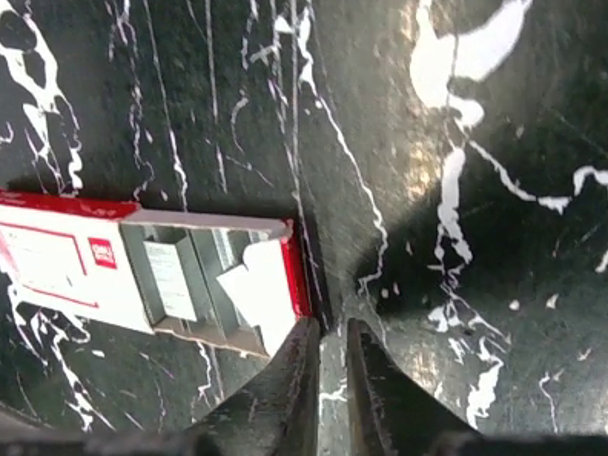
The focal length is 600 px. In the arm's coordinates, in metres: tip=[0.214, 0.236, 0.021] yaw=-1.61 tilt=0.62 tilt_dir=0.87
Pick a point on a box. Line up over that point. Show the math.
Box: pixel (218, 280)
Spot straight below the gripper: (354, 314)
Error right in the picture ≈ -0.037 m
Error up in the picture ≈ 0.005 m
Picture right, in the arm's axes = (cos(yaw), sin(yaw)) = (cos(-1.61), sin(-1.61)) = (-0.039, -0.999)
Picture up, in the arm's axes = (-sin(yaw), cos(yaw)) = (0.999, -0.039)
Move = error right × picture right + error up × picture up = -0.037 × (-0.039, -0.999) + 0.005 × (0.999, -0.039) = (0.006, 0.037) m
Goal = tip + move = (0.214, 0.236) + (0.006, 0.037) = (0.220, 0.273) m
Distance to move = √(0.006² + 0.037²) = 0.037 m
Lined up to begin with (within 0.02 m)? 0.037 ≥ 0.02, so no
